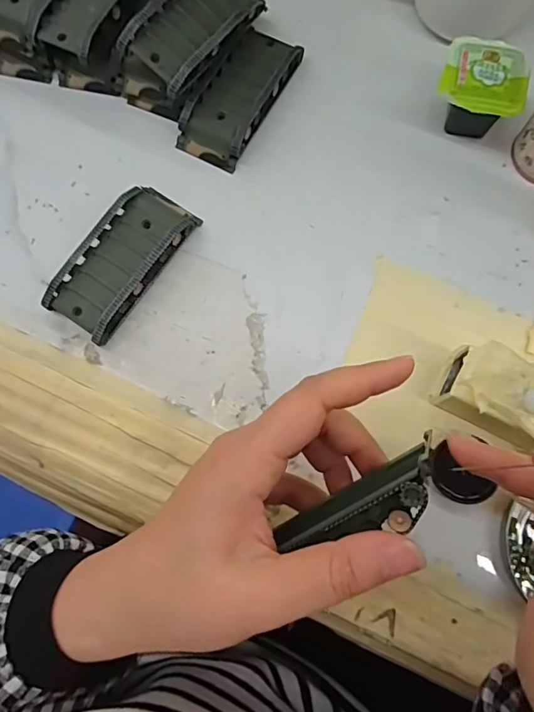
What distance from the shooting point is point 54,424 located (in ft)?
0.92

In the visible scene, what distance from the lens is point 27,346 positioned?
0.969 feet

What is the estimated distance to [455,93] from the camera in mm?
288

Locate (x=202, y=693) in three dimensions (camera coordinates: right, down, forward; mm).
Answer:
(-31, 164, 243)

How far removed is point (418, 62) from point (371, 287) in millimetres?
170

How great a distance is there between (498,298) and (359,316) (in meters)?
0.09

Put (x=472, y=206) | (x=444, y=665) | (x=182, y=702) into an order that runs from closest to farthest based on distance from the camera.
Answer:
(x=182, y=702)
(x=444, y=665)
(x=472, y=206)

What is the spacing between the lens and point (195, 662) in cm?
28.4

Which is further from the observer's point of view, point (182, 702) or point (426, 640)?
point (426, 640)

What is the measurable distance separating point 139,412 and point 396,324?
157 millimetres

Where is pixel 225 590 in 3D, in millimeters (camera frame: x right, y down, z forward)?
(-14, 81, 173)

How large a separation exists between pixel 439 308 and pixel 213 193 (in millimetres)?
157

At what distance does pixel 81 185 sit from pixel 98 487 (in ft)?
0.62

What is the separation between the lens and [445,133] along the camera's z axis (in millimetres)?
326

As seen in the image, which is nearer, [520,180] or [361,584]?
[361,584]

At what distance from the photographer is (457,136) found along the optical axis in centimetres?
32.5

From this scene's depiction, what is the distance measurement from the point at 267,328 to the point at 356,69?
196 mm

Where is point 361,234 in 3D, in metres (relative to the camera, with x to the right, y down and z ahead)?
(0.059, -0.076, 0.310)

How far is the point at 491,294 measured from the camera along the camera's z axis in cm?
29.9

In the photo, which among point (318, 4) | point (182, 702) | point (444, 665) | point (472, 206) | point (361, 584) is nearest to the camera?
point (361, 584)

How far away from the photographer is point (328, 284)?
302mm

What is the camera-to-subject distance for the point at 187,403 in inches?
11.30

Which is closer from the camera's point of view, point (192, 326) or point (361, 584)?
point (361, 584)
